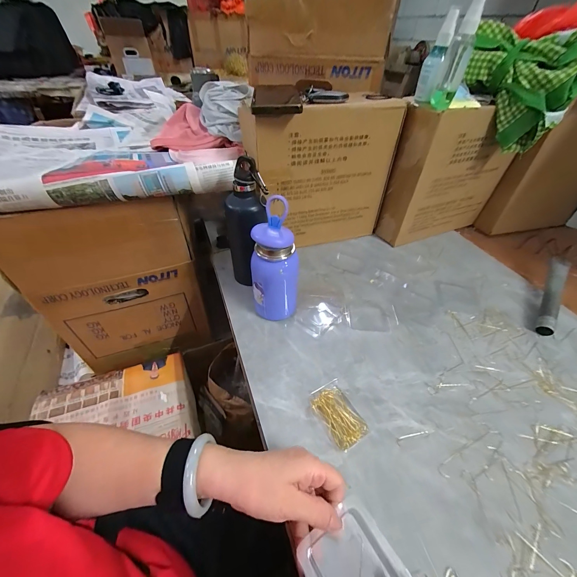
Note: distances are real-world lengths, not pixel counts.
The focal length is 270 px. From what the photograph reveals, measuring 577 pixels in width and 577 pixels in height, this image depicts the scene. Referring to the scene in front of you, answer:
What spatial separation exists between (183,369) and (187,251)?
0.32m

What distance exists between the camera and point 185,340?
0.78 m

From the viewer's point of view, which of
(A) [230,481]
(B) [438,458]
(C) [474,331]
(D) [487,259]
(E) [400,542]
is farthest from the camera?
(D) [487,259]

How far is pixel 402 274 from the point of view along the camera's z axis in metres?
0.56

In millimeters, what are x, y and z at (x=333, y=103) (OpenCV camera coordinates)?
(77, -317, 457)

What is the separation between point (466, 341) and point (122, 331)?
2.449 ft

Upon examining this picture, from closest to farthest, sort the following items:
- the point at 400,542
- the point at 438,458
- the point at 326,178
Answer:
the point at 400,542
the point at 438,458
the point at 326,178

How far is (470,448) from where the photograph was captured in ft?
1.08

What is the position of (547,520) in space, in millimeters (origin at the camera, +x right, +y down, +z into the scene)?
(274, 245, 282)

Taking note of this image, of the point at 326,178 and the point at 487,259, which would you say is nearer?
the point at 326,178

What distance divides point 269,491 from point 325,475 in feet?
0.18

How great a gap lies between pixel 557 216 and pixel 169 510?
3.674ft

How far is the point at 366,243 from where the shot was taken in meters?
0.64

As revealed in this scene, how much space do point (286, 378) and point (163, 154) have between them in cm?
53.2

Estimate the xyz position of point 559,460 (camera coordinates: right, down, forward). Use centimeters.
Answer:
(32.8, 20.9, 32.3)

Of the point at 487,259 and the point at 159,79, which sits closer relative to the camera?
the point at 487,259

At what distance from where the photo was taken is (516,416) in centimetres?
36.0

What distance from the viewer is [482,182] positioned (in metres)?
0.61

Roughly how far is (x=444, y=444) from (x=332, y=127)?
50.5cm

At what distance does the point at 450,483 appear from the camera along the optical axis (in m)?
0.30

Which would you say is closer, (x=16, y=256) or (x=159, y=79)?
(x=16, y=256)

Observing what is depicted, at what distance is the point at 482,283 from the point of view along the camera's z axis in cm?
55.0

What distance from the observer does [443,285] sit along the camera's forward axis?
54.6cm
